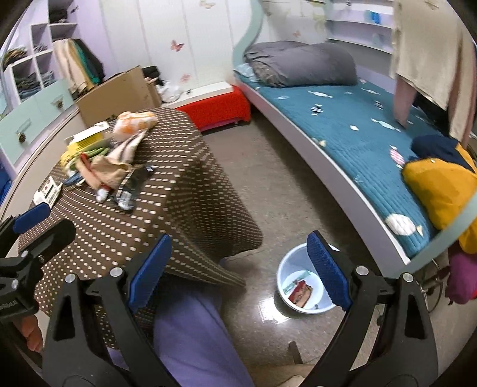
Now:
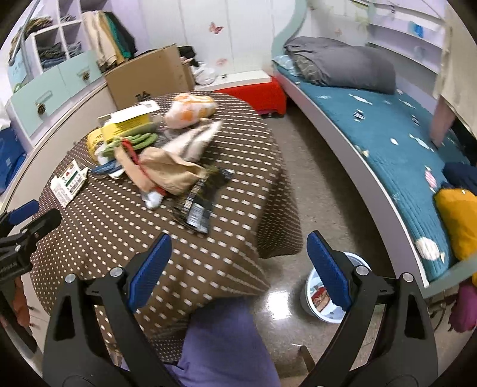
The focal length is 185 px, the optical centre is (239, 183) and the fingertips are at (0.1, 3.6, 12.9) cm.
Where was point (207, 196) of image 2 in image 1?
[135, 186]
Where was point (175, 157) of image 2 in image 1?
[110, 160]
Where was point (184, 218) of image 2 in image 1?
[116, 202]
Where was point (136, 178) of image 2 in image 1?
[90, 180]
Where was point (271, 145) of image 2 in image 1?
[192, 142]
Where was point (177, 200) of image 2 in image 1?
[115, 192]
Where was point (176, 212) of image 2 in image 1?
[112, 199]
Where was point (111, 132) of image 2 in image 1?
[74, 149]
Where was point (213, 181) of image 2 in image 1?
[139, 175]
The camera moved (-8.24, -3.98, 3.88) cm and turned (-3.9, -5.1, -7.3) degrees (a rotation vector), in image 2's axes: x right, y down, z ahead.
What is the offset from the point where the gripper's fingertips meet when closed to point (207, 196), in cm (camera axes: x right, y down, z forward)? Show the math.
Match in image 1: (135, 186)
Lens distortion: too large to triangulate
Depth by eye ≈ 18.2 cm
Right of the camera = (x - centre x) × depth / focal length = (207 - 239) × 18.2 / 185 = -3.1 cm
Down from the camera = (y - centre y) × depth / focal length = (196 - 183) × 18.2 / 185 = 1.3 cm
From the fingertips = (right, down, depth) - fingertips = (-3.1, 1.3, 18.2) - (0.1, 3.6, 12.9) = (-3.2, -2.3, 5.3) cm
Between the fingers? no
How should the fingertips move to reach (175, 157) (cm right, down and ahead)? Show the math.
Match in image 1: (110, 160)
Lens distortion: too large to triangulate
Depth by eye ≈ 17.2 cm
Right of the camera ≈ -6.3 cm
Down from the camera ≈ -2.5 cm
From the fingertips = (right, down, depth) - fingertips = (-6.3, -2.5, 17.2) - (0.1, 3.6, 12.9) = (-6.4, -6.1, 4.3) cm
Between the fingers? no
